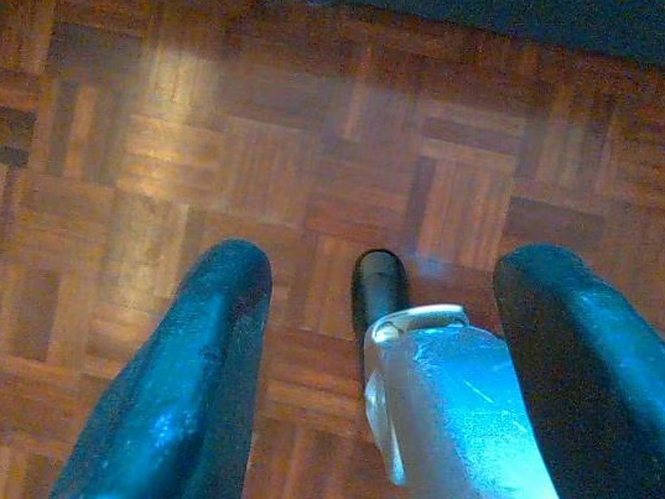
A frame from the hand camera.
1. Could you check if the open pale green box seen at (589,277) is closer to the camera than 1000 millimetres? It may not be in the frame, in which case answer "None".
None
2. What is the true 3D distance from point (99,225) to point (656,275)? Reply in plain English.
Roughly 740 millimetres.
